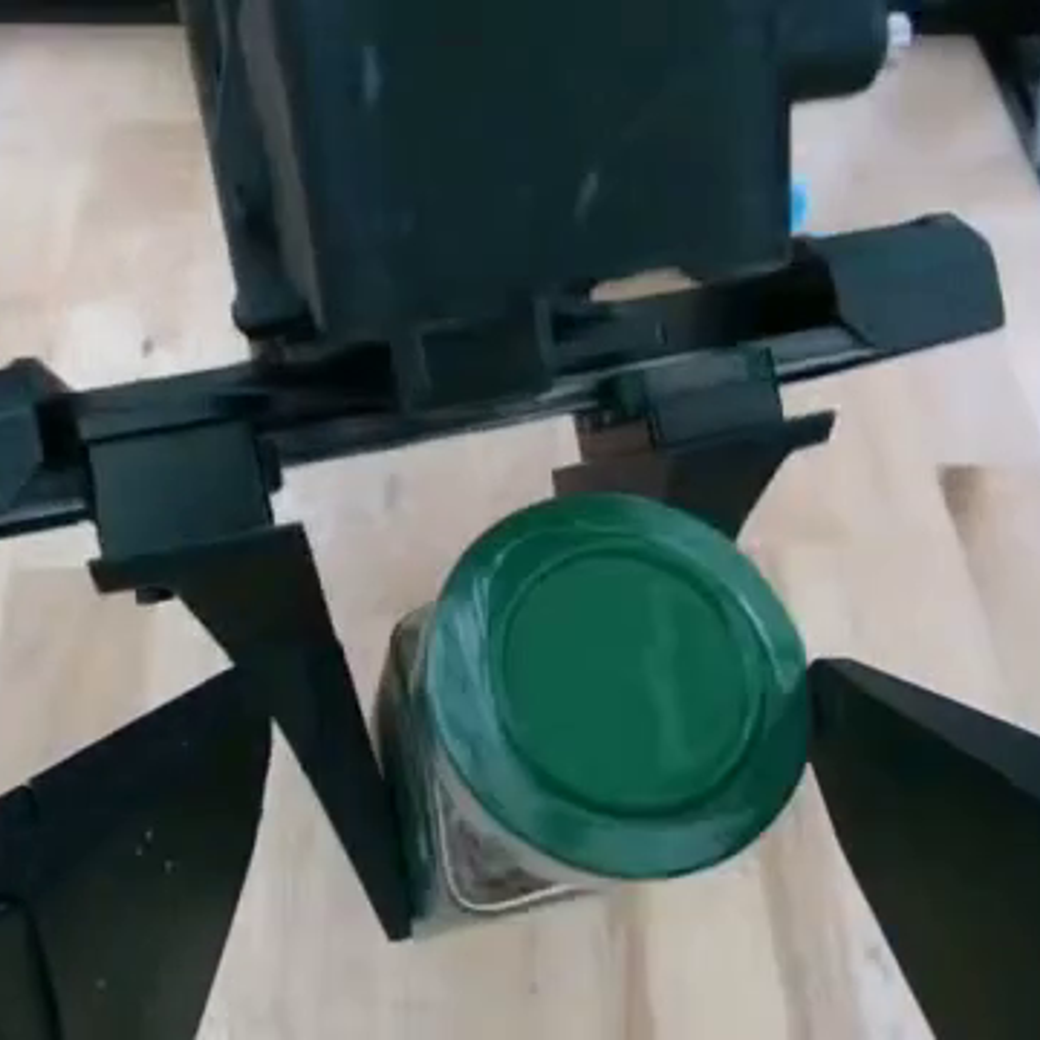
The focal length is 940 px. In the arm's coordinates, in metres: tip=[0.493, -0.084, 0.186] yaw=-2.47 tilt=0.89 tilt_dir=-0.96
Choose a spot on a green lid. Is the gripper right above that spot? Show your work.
Green lid: pixel (625, 680)
Where the gripper would land: (530, 692)
Gap right in the picture ≈ 0.009 m
Gap up in the picture ≈ -0.002 m
Picture right, in the arm's axes = (cos(yaw), sin(yaw)) = (cos(-2.47), sin(-2.47)) = (-0.783, -0.622)
Picture up, in the arm's axes = (-sin(yaw), cos(yaw)) = (0.622, -0.783)
Move = gap right * picture right + gap up * picture up = 0.009 * (-0.783, -0.622) + (-0.002) * (0.622, -0.783) = (-0.008, -0.004) m
New position = tip + move = (0.493, -0.084) + (-0.008, -0.004) = (0.485, -0.088) m
Distance to move = sqrt((-0.008)^2 + (-0.004)^2) = 0.009 m
Lined up (within 0.02 m)? 0.009 < 0.02, so yes
